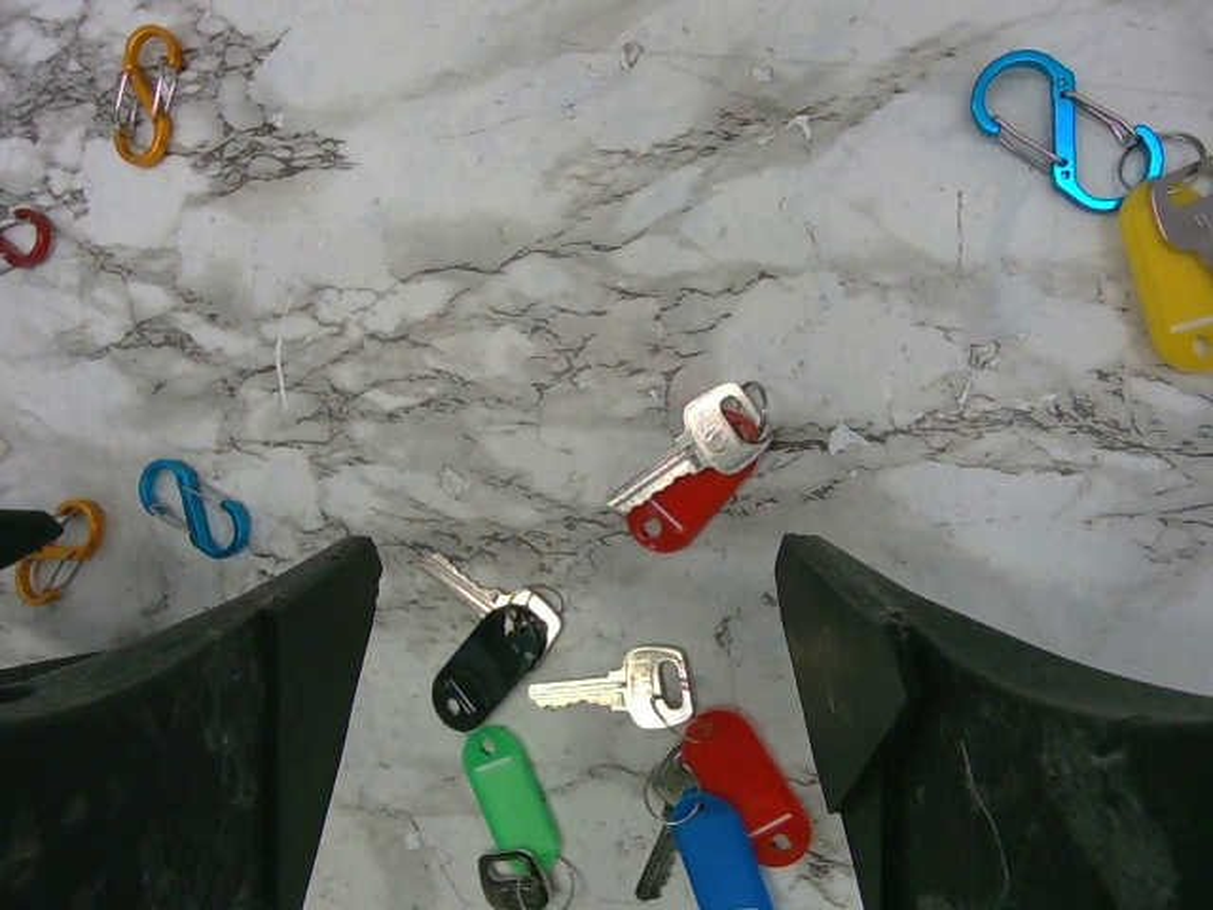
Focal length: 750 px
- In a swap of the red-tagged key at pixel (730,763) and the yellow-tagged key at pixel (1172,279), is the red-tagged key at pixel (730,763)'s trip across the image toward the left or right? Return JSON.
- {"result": "right"}
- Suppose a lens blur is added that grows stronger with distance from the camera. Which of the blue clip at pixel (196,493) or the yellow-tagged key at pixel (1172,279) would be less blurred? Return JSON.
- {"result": "the yellow-tagged key"}
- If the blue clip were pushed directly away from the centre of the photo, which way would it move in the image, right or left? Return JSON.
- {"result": "left"}
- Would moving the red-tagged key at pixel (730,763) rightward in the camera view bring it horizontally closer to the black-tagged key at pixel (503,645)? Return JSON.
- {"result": "no"}
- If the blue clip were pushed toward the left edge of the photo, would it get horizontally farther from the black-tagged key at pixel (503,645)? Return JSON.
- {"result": "yes"}
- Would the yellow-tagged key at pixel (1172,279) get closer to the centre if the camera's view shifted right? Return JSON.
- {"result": "yes"}
